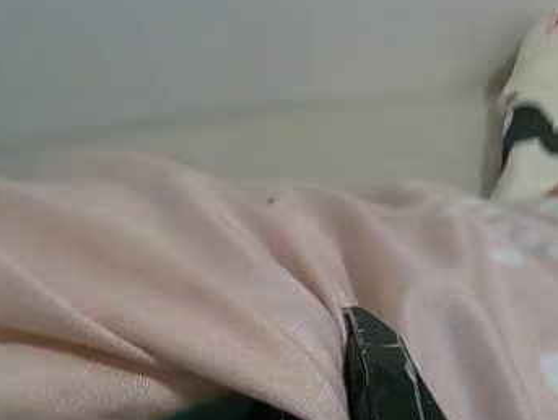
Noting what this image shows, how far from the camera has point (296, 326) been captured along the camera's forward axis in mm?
90

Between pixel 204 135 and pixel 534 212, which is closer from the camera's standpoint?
pixel 534 212

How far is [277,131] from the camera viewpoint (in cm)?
85.0

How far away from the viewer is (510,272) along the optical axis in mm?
140

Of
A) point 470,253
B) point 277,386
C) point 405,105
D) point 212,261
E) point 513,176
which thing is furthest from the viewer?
point 405,105

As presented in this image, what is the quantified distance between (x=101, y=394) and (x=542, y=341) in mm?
81

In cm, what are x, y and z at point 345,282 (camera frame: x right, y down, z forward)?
(1.3, 1.4, 12.6)

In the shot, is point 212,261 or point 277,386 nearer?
point 277,386

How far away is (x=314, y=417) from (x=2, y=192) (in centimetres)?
6.7

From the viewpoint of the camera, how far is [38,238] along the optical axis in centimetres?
10.3

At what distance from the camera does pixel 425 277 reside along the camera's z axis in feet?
0.42

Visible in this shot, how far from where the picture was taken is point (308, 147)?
81.7 centimetres

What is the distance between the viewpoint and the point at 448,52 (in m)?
0.91

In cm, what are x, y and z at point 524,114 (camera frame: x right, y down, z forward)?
(28.2, -10.9, 77.5)

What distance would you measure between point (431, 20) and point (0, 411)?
0.87 m

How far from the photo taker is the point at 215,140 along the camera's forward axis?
83.8cm

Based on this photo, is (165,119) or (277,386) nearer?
(277,386)

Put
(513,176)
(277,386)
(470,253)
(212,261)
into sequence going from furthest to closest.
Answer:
(513,176)
(470,253)
(212,261)
(277,386)

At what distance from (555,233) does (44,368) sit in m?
0.12

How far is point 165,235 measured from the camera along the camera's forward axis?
10.9cm

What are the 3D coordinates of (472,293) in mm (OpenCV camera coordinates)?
(37, 16, 128)

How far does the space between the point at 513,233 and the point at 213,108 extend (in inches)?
29.31
